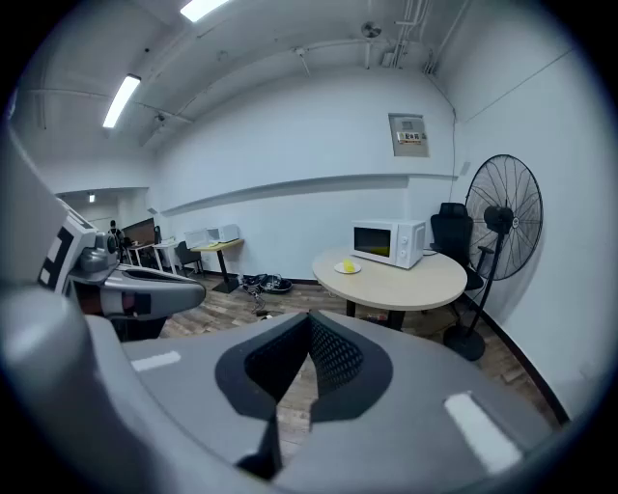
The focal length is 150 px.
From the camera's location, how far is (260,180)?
1810 mm

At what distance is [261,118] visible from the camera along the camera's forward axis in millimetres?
1603

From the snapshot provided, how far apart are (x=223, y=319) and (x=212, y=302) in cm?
47.8

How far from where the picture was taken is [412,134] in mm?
1266

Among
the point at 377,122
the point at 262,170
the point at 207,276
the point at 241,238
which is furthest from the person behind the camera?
the point at 207,276

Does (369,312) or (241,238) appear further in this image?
(241,238)

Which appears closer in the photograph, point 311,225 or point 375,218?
point 375,218

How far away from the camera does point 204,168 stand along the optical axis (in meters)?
1.985

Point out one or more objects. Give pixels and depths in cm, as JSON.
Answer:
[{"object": "corn cob", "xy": [348, 267], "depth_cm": 76.9}]

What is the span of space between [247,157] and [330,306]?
2.236m

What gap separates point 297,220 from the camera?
77.14 inches

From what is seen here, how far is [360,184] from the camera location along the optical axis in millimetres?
1677

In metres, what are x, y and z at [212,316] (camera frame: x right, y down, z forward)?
(-1.153, 0.900, 1.431)

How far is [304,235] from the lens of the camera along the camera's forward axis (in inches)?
78.08

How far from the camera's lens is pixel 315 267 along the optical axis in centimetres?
89.3

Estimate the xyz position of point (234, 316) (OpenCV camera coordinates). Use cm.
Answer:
(-87.0, 87.0, 145.6)

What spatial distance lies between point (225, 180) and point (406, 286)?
8.078ft

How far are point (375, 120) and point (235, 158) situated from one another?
1.930 meters
